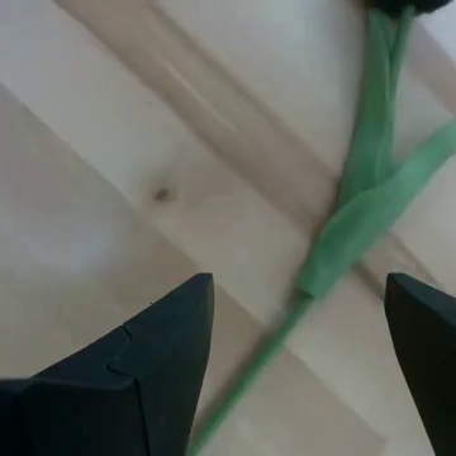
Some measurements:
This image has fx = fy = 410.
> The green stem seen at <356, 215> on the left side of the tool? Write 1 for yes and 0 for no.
0
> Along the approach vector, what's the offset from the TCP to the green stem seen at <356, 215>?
It's 51 millimetres.
